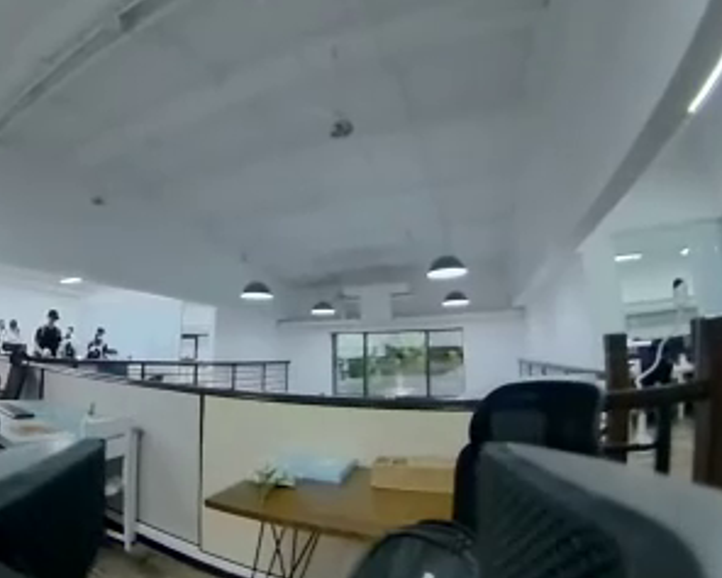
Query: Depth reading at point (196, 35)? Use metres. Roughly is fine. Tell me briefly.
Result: Relative to the camera, point (196, 35) sits at a depth of 2.3 m.
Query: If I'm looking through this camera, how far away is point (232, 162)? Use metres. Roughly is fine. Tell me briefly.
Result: The estimated depth of point (232, 162) from the camera is 4.0 m.
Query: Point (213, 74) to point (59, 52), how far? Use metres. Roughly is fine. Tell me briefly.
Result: Straight-line distance, point (213, 74) to point (59, 52): 1.3 m.
